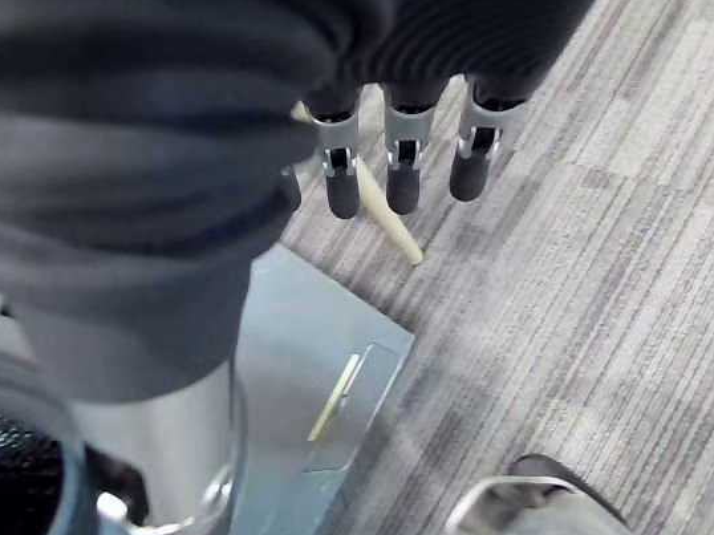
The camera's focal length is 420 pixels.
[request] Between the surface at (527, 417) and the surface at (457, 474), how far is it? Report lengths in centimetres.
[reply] ~11.3cm
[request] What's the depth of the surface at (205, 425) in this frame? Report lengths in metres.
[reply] ~0.088m
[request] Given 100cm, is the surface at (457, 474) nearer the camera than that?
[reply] Yes
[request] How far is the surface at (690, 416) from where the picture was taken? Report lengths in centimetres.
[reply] ~48.1cm
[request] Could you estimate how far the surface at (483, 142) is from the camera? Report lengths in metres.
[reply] ~0.147m
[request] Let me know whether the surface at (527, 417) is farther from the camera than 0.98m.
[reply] No
